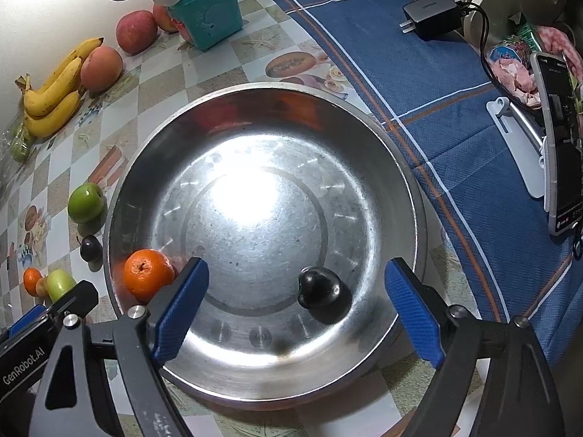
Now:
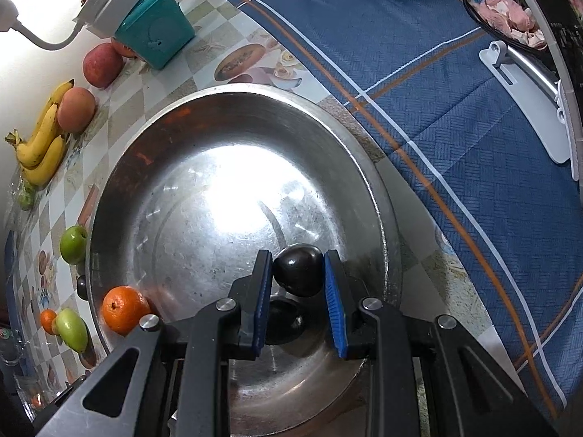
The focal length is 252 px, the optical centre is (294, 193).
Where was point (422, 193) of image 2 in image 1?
[434, 202]
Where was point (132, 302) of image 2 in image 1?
[161, 266]
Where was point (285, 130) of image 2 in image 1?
[338, 133]
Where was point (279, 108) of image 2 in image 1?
[337, 114]
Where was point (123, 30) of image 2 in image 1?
[182, 4]
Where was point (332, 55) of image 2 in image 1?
[373, 81]
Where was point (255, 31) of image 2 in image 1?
[306, 41]
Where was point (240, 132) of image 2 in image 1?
[294, 127]
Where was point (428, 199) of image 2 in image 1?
[437, 206]
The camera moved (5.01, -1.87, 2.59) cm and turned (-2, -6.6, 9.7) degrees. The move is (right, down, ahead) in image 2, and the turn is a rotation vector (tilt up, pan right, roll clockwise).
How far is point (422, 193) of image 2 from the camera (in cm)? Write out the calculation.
Same point in image 1: (434, 202)
Lens distortion: too large to triangulate
Estimated depth ≈ 13.2 cm
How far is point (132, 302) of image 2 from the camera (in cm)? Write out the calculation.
Same point in image 1: (161, 266)
Lens distortion: too large to triangulate
Estimated depth ≈ 13.9 cm
